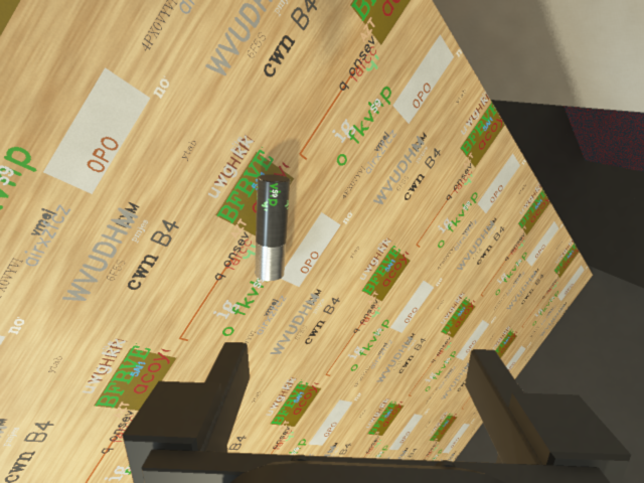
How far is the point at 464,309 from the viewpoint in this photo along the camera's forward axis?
0.422 m

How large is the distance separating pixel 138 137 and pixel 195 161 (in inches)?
1.25

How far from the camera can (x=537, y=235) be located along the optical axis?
1.438 feet

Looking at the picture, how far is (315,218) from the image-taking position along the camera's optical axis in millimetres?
264

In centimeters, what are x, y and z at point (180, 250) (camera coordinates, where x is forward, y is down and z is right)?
(22.3, 0.5, -9.0)

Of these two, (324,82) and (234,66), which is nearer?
(234,66)

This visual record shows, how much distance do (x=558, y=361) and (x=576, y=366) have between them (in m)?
0.023

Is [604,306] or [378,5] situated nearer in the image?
[378,5]

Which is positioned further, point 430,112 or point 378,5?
point 430,112

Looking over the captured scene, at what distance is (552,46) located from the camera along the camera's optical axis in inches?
24.94

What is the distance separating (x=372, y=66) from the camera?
0.238 m

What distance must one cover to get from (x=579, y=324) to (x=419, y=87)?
1.704 feet

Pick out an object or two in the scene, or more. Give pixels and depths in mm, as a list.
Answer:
- battery (271,225): 225 mm

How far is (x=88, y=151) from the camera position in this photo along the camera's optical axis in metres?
0.179

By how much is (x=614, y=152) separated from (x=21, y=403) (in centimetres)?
194.4

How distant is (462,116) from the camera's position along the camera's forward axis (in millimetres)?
296

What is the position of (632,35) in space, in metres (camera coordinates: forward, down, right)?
(0.527, -0.311, 0.469)

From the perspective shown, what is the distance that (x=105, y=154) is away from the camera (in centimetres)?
18.3
